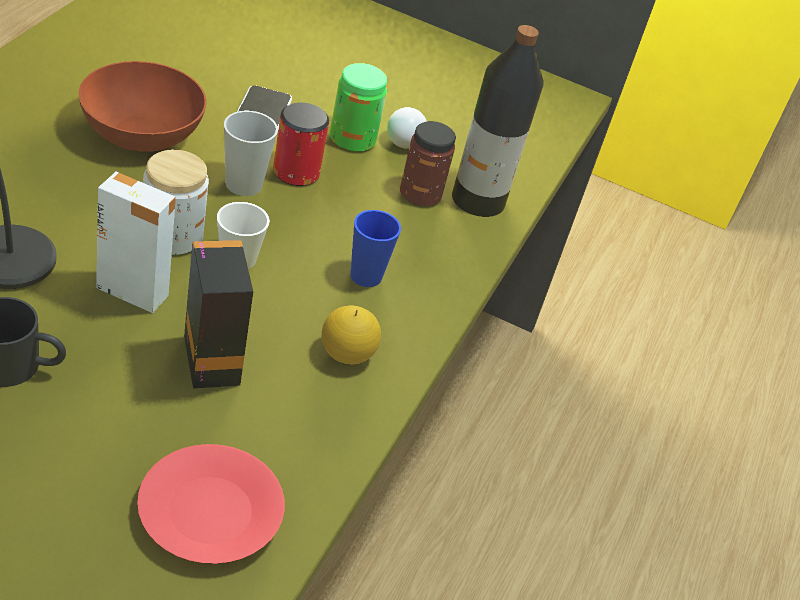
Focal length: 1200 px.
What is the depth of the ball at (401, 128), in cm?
193.8
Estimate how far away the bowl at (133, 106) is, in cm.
181.9
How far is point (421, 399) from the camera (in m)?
1.58
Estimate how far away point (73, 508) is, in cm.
135.7
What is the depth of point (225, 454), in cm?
143.1
